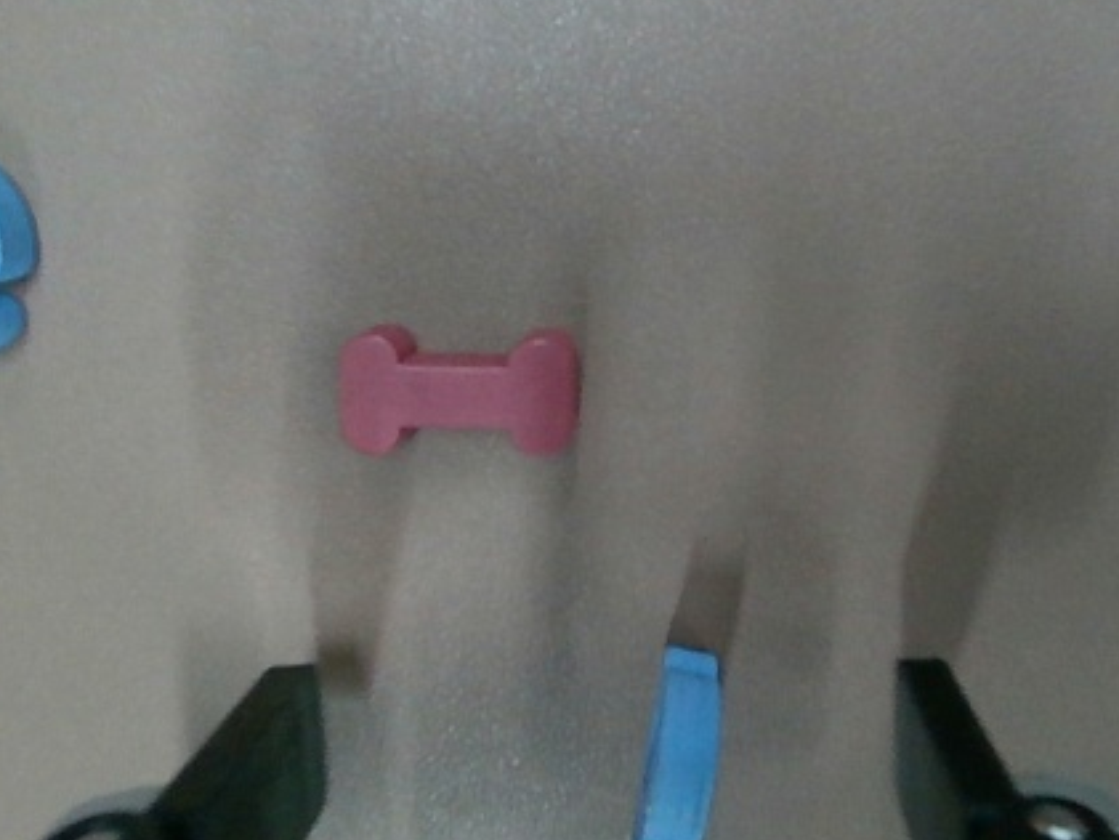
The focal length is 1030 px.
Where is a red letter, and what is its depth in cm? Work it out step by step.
Pixel: (461, 392)
Endpoints: (338, 390), (580, 390)
Size in pixels = 580 - 338 = 242 px
Actual size ≈ 3.4 cm
Depth = focal length × actual size / size in pixels = 1030 × 3.4 / 242 = 14.5 cm
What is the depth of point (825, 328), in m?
0.148
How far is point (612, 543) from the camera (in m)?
0.153
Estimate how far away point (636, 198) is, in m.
0.145
